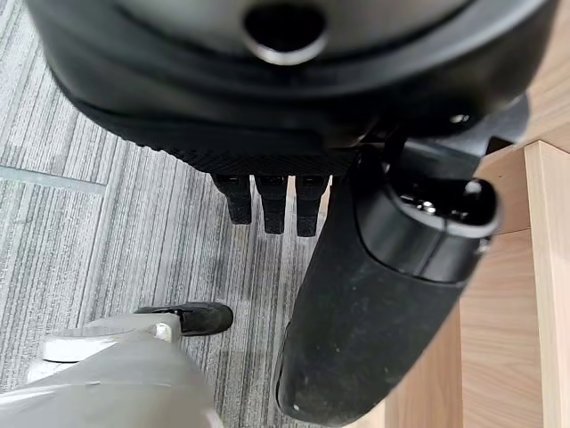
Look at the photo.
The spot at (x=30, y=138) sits 50.4 centimeters from the camera.
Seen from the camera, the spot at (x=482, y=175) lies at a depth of 36.5 centimeters.
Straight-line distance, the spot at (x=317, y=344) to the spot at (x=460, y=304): 73.5 centimeters.
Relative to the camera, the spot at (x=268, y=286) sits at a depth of 61.4 centimeters.
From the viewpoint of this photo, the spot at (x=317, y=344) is 7.3 centimeters away.
